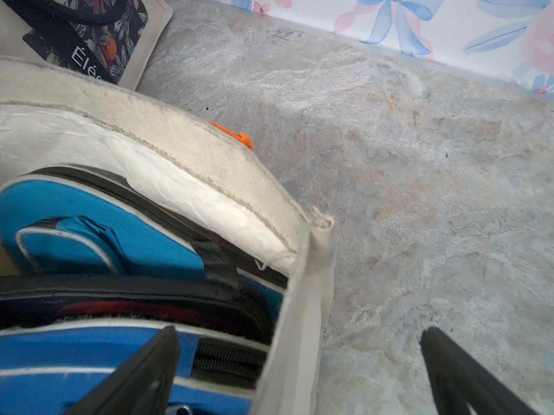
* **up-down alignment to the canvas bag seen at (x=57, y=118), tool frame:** Up by 59 mm.
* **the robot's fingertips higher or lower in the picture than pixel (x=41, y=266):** Lower.
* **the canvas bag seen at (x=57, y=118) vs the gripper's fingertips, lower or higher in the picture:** Higher.
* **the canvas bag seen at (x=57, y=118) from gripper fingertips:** 218 mm.
